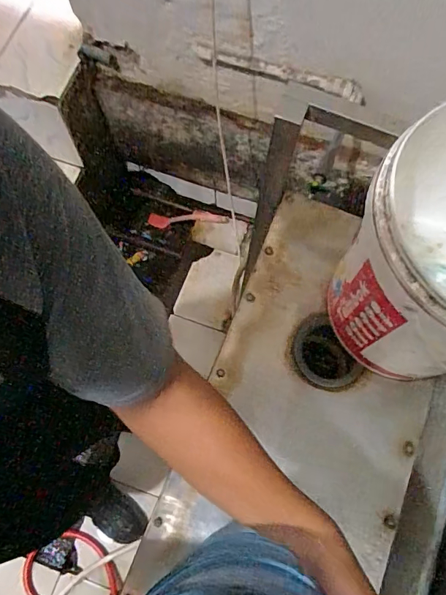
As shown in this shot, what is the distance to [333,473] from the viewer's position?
66.3cm

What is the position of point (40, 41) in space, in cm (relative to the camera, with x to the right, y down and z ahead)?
(-49.8, -68.9, 128.2)

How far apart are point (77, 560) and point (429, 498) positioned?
3.416ft

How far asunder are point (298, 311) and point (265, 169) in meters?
0.712

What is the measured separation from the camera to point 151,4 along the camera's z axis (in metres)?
1.063

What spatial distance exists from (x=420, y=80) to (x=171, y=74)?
0.614m

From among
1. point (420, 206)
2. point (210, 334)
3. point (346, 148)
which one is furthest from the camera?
point (210, 334)

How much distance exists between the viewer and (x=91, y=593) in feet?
3.737

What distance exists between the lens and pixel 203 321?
4.854 feet

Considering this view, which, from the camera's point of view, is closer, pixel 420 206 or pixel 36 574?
pixel 420 206

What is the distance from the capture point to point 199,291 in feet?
4.962

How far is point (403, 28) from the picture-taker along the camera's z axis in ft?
3.017

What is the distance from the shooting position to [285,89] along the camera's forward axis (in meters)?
1.097

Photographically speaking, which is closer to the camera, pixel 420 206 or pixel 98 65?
pixel 420 206

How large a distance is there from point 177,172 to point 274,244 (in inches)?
31.81

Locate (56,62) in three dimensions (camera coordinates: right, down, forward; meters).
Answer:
(-0.466, -0.648, 1.306)

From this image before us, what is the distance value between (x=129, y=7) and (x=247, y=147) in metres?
0.420

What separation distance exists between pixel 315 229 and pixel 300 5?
473 mm

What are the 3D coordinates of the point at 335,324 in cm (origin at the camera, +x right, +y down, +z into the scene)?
(19.1, 4.8, 70.6)

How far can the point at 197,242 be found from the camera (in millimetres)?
1658

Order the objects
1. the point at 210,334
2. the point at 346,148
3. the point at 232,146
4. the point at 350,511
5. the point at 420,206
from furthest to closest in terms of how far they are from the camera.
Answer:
the point at 210,334, the point at 232,146, the point at 346,148, the point at 420,206, the point at 350,511

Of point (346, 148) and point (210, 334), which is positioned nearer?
point (346, 148)

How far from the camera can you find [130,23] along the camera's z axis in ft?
3.698
